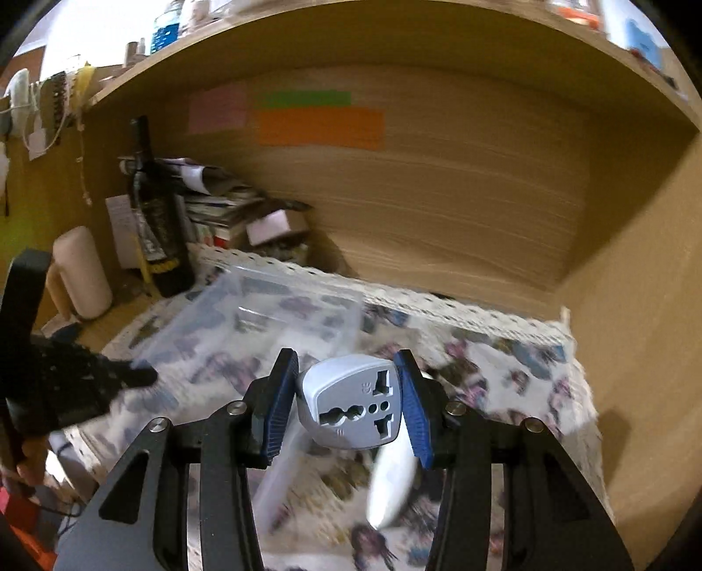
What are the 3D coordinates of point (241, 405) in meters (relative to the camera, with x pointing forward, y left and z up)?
(0.076, 0.032, -0.036)

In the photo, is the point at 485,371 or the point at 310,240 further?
the point at 310,240

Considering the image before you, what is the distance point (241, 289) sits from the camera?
0.328 meters

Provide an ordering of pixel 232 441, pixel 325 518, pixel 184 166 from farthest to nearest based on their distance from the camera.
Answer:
pixel 184 166 > pixel 325 518 > pixel 232 441

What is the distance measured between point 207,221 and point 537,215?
19.31 inches

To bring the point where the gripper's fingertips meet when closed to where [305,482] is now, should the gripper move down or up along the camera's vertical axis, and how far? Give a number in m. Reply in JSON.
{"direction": "down", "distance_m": 0.119}

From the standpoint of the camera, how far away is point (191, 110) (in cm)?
38.1

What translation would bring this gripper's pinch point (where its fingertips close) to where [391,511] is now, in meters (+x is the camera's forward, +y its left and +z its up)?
(0.020, -0.034, -0.126)

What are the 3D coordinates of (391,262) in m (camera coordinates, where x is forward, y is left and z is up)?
(0.434, -0.076, 0.047)

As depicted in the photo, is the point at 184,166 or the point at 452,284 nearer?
the point at 184,166

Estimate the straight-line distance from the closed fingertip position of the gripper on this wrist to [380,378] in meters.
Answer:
0.031

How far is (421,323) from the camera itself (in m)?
0.344

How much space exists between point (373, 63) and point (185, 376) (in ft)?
1.498

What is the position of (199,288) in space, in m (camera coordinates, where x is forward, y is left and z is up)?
(0.398, 0.234, 0.006)

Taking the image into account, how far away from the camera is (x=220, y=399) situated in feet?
0.788

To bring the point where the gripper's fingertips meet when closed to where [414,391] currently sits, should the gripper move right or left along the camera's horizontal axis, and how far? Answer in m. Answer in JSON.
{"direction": "right", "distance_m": 0.023}

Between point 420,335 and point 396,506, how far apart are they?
0.212 metres

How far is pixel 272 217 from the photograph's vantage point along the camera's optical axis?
14.97 inches

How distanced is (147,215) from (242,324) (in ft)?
0.703

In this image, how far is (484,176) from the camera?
31.4 centimetres

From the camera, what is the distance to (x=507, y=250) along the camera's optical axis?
35.4 centimetres

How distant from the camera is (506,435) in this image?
0.205 feet

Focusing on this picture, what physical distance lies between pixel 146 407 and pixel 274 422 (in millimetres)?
238

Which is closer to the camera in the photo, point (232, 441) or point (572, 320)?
point (232, 441)

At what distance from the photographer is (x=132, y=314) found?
34.3 cm

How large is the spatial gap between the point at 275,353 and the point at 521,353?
1.017ft

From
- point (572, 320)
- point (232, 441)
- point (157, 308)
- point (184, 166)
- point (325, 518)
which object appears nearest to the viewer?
point (232, 441)
